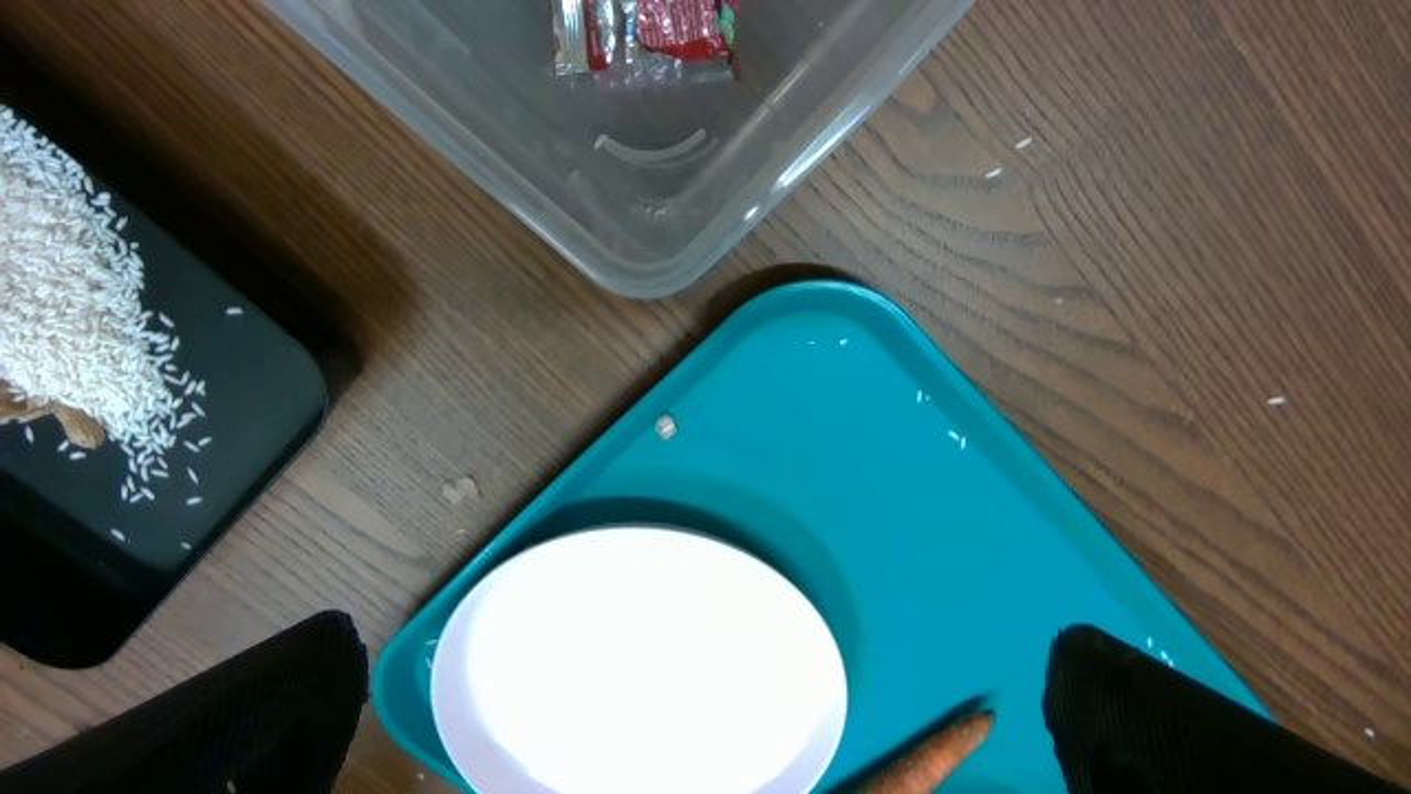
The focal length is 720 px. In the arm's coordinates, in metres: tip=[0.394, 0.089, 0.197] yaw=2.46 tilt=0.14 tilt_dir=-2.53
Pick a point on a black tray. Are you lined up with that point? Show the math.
Black tray: at (84, 576)
Spot straight below the gripper: (684, 324)
Gap right in the picture: about -0.263 m
Gap up in the picture: about -0.113 m
Picture right, in the arm's axes = (cos(yaw), sin(yaw)) = (cos(2.46), sin(2.46)) = (-0.777, 0.630)
Picture up, in the arm's axes = (-sin(yaw), cos(yaw)) = (-0.630, -0.777)
Move = gap right * picture right + gap up * picture up = -0.263 * (-0.777, 0.630) + (-0.113) * (-0.630, -0.777) = (0.276, -0.078) m
Goal = tip + move = (0.394, 0.089) + (0.276, -0.078) = (0.670, 0.011) m
Length of the move = sqrt(0.276^2 + (-0.078)^2) = 0.287 m
Lined up (within 0.02 m)? 0.287 >= 0.02, so no
